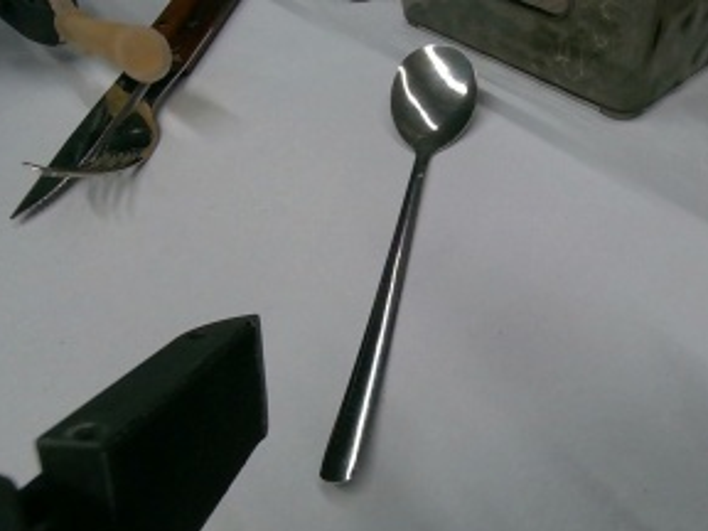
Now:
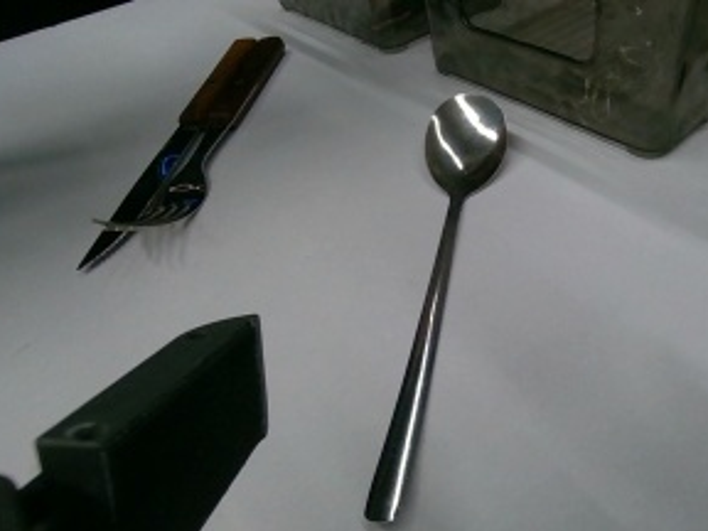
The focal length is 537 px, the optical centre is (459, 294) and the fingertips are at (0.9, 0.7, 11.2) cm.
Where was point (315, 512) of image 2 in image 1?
[269, 472]
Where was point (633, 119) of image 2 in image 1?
[606, 79]
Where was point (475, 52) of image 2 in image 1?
[446, 3]
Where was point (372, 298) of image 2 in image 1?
[332, 255]
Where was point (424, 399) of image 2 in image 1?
[383, 360]
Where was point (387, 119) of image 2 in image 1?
[351, 69]
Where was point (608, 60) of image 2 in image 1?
[583, 15]
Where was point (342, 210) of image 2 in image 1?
[302, 163]
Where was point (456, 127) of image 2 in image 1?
[424, 79]
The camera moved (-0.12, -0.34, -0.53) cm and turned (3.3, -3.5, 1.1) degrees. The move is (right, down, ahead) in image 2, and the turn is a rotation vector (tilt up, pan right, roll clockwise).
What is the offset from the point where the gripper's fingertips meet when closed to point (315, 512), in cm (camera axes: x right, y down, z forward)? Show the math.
Same point in image 1: (269, 472)
Lens distortion: small
Without the rotation = (269, 472) rotated by (-3.3, 3.5, -1.1) degrees = (305, 507)
Parallax in x = 305 - 315 = -10 px
Pixels from centre = 305 - 459 = -154 px
Depth = (focal length * move right - pixels from centre * move ahead) / parallax = (537 * (-0.12) - (-154) * (-0.53)) / (-10) = (-64.44 - 81.62) / (-10) = -146.06 / (-10) = 14.6 cm
Right of the camera = (x - centre x) * depth / focal length = (315 - 459) * 14.6 / 537 = -3.9 cm
Down from the camera = (y - centre y) * depth / focal length = (512 - 294) * 14.6 / 537 = 5.9 cm
Offset = (right, down, depth) - fingertips = (-3.9, 5.9, 14.6) - (0.9, 0.7, 11.2) = (-4.8, 5.2, 3.4) cm
Between the fingers? no
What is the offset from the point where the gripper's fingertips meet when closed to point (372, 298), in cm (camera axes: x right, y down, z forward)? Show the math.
Same point in image 1: (332, 255)
Lens distortion: small
Without the rotation = (332, 255) rotated by (-3.3, 3.5, -1.1) degrees = (366, 288)
Parallax in y = 288 - 298 = -10 px
Pixels from centre = 288 - 294 = -6 px
Depth = (focal length * move down - pixels from centre * move ahead) / parallax = (537 * (-0.34) - (-6) * (-0.53)) / (-10) = (-182.58 - 3.18) / (-10) = -185.76 / (-10) = 18.6 cm
Right of the camera = (x - centre x) * depth / focal length = (372 - 459) * 18.6 / 537 = -3.0 cm
Down from the camera = (y - centre y) * depth / focal length = (298 - 294) * 18.6 / 537 = 0.1 cm
Offset = (right, down, depth) - fingertips = (-3.0, 0.1, 18.6) - (0.9, 0.7, 11.2) = (-3.9, -0.6, 7.4) cm
Between the fingers? no
